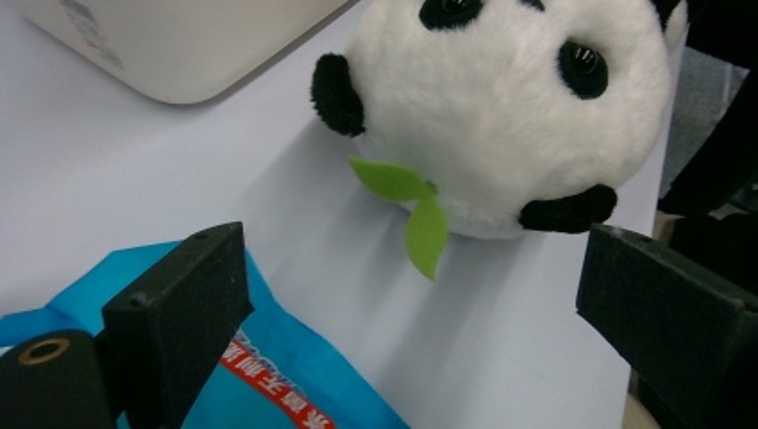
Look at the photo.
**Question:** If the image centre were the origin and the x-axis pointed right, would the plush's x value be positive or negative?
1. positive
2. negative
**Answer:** 1. positive

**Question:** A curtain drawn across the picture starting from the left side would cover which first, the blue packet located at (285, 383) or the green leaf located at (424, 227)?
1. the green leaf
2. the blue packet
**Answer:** 2. the blue packet

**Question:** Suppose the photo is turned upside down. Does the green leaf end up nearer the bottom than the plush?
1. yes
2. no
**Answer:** 2. no

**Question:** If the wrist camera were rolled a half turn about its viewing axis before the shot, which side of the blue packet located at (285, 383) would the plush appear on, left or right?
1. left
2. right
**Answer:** 1. left

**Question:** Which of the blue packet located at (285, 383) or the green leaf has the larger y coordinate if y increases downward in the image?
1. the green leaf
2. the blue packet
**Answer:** 2. the blue packet

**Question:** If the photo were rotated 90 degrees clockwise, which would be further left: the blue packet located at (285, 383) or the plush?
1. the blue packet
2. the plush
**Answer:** 1. the blue packet

